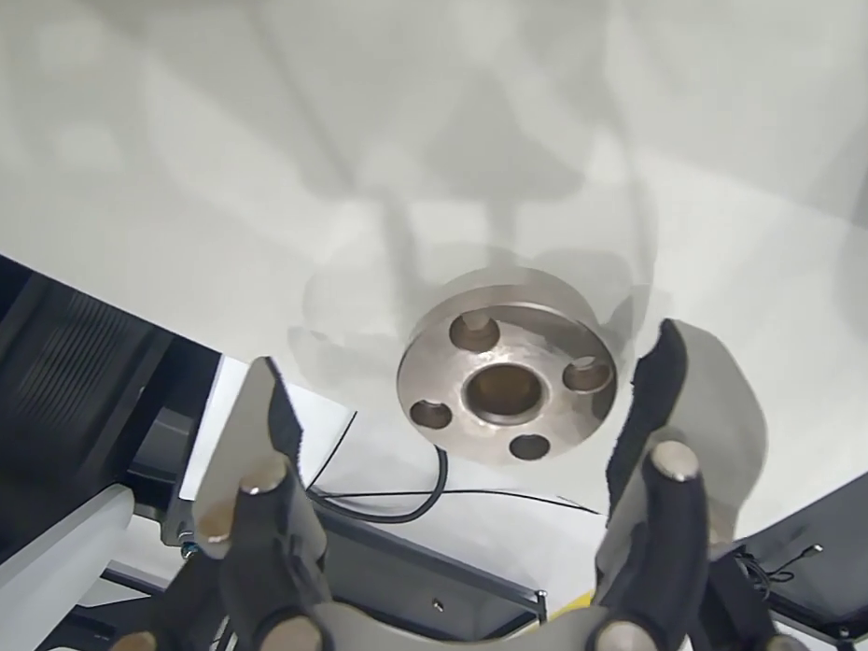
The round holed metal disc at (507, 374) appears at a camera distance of 11.5cm.
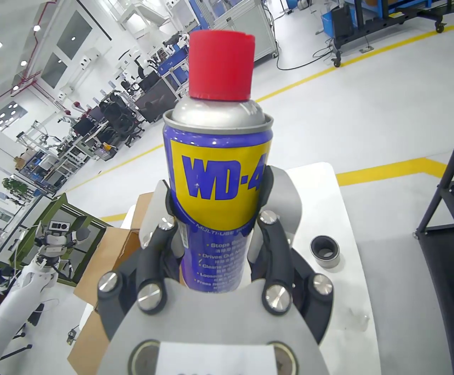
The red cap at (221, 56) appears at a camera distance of 7.1cm.
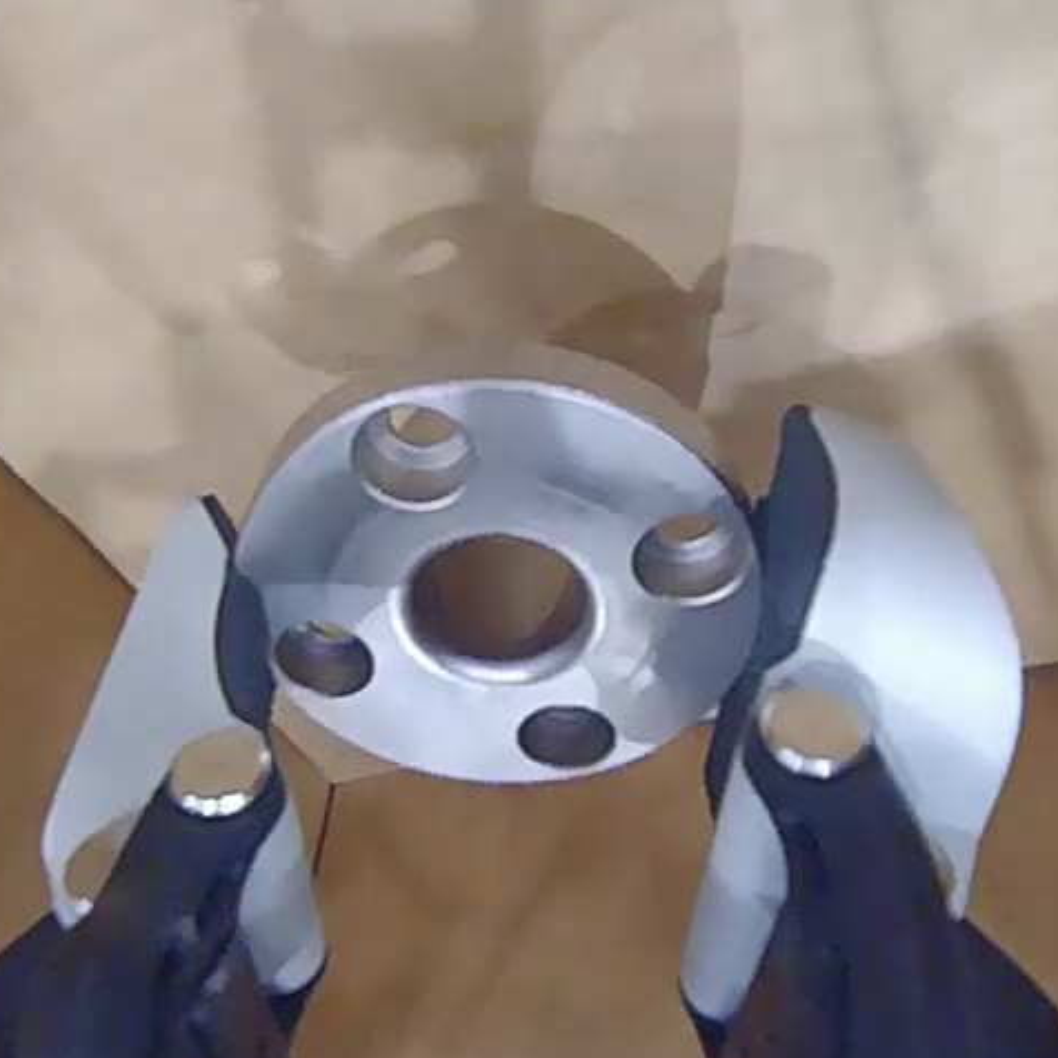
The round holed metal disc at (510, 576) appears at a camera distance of 12.0cm.
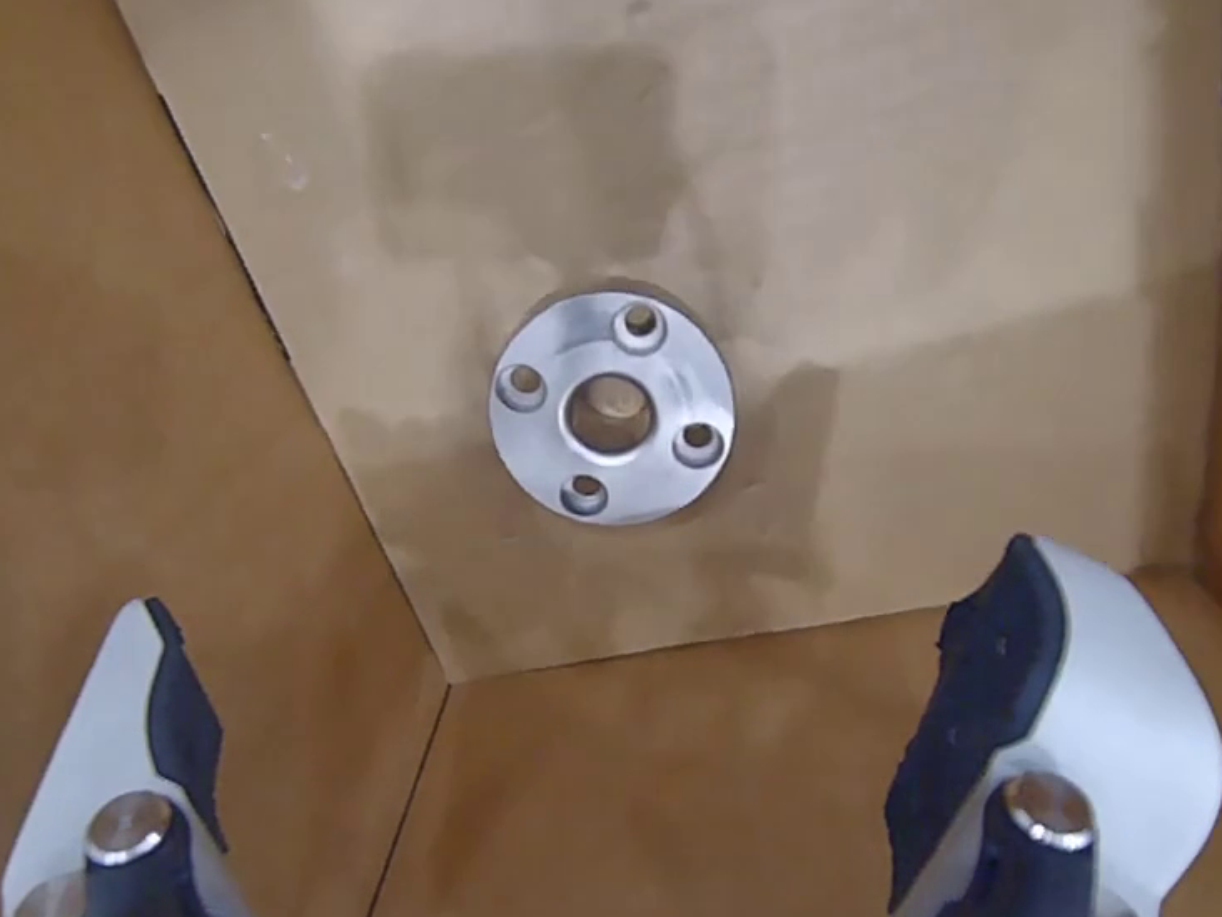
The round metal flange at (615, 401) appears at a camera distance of 18.5cm.
